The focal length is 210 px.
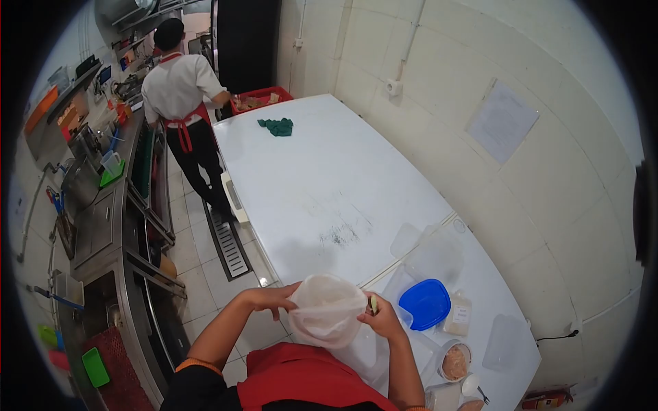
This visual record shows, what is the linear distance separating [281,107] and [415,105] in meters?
0.769

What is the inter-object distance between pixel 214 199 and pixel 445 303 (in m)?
1.853

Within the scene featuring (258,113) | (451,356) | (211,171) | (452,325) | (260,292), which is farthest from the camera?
(211,171)

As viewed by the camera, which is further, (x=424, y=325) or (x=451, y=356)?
(x=424, y=325)

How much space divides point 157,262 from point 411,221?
5.191 ft

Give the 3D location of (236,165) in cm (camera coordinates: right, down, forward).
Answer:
(-41.9, -21.6, 86.7)

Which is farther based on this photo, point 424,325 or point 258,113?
point 258,113

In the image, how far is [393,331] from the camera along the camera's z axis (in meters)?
0.424

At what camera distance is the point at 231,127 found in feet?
3.297

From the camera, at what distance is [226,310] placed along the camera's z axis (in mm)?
368

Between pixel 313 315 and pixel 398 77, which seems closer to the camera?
pixel 313 315

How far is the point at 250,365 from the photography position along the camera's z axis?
1.348 ft

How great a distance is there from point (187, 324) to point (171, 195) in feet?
4.356

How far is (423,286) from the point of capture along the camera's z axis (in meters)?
0.600

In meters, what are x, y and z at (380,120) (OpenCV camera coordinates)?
(0.311, -0.563, 1.154)

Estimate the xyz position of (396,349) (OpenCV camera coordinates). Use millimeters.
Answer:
(161, 322, 407)

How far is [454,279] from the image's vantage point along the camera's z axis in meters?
0.694

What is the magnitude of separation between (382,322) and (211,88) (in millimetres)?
1207

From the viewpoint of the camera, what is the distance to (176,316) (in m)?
1.141

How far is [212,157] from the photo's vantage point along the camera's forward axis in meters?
1.386

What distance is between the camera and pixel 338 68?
1.257 metres

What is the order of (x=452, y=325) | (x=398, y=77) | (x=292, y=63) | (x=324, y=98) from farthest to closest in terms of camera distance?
(x=292, y=63)
(x=324, y=98)
(x=398, y=77)
(x=452, y=325)

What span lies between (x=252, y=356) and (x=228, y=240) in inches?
52.83
